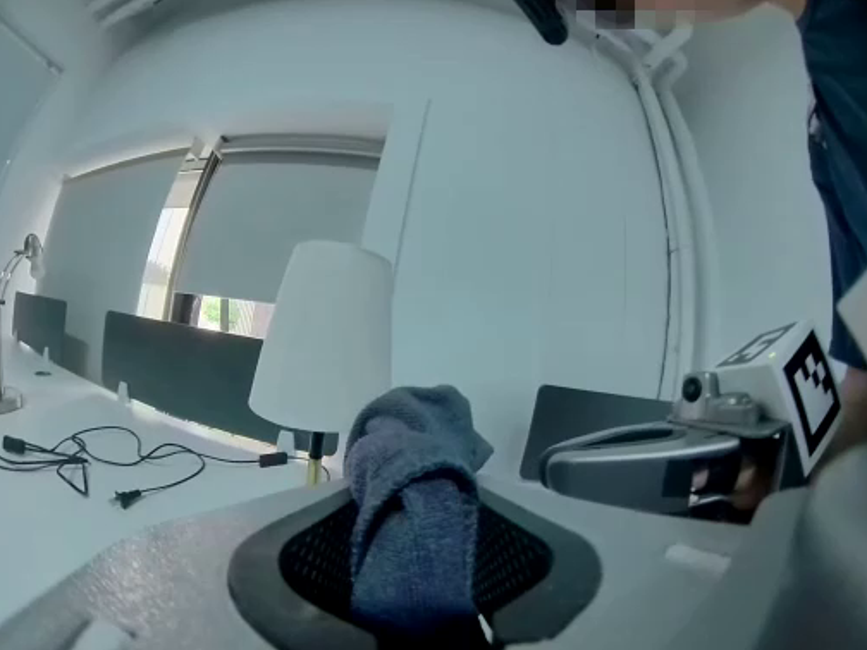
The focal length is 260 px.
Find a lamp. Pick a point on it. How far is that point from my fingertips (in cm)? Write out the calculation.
Where the fingertips would meet: pixel (437, 469), depth ≈ 11.0 cm
Lamp: pixel (322, 334), depth ≈ 22.0 cm
Ahead = object depth − fingertip depth = 22.0 − 11.0 = 11.0 cm
Right of the fingertips ≈ -9.3 cm
Down from the fingertips ≈ -6.7 cm
Straight-line distance = √(ahead² + right² + down²) = √(11.0² + (-9.3)² + (-6.7)²) = 15.9 cm
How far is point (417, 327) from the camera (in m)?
0.666
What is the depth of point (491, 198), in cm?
67.9
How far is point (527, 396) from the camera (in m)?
0.696
